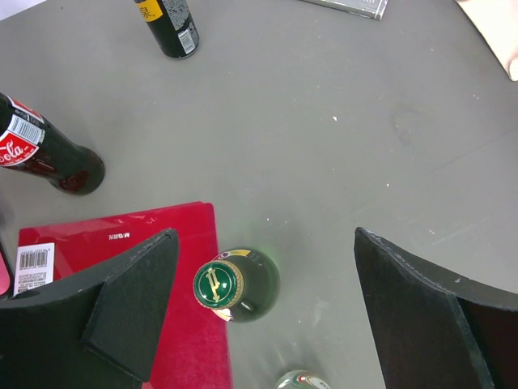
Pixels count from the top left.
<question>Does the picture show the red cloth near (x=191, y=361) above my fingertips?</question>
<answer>no</answer>
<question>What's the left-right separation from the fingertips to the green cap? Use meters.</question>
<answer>0.026 metres left</answer>
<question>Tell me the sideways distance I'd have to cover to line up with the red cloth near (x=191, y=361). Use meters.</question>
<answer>0.078 metres left</answer>
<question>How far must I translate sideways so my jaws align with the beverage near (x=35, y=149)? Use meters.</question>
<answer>0.215 metres left</answer>
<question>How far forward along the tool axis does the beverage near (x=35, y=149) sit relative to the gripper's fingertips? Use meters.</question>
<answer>0.136 metres</answer>
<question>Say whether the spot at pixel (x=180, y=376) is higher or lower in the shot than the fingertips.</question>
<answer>lower</answer>
